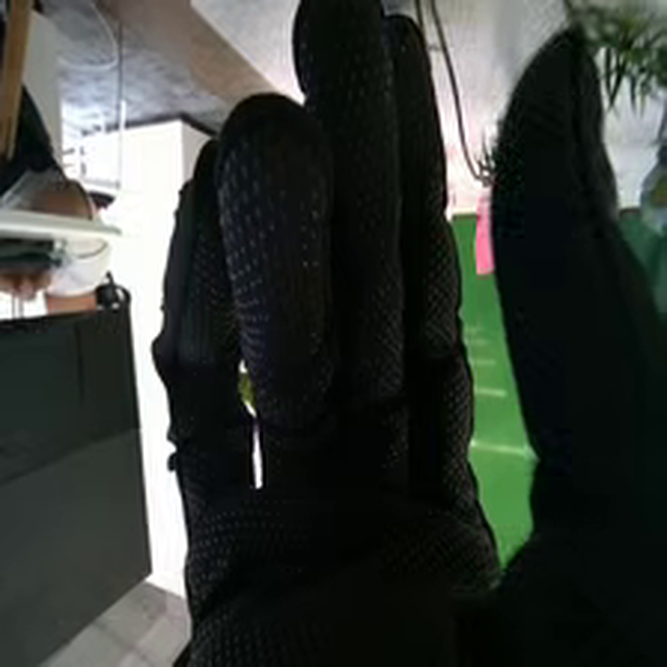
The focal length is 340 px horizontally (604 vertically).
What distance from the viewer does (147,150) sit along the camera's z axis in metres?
2.834

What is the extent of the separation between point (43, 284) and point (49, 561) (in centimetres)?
28.4

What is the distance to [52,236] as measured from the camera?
574 millimetres

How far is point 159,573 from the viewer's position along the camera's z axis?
315.8cm

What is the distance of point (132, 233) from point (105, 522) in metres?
2.709

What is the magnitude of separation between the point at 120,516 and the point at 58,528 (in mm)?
110

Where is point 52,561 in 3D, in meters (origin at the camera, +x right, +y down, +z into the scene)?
(-0.495, 0.225, 0.580)

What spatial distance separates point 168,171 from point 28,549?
2627 millimetres

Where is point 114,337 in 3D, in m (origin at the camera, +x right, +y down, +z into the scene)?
(-0.459, 0.008, 0.690)

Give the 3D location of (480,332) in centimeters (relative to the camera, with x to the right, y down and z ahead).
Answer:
(59.3, 0.1, 138.1)

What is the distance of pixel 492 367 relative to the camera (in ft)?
4.521

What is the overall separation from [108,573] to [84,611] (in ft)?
0.164

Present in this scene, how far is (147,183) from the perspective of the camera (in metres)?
2.858

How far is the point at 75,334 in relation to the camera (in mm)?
628

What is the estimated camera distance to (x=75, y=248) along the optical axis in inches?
25.21

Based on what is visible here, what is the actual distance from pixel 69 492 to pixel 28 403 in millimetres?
113

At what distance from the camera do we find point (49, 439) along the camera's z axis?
58.4 centimetres

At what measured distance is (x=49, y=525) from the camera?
579 mm
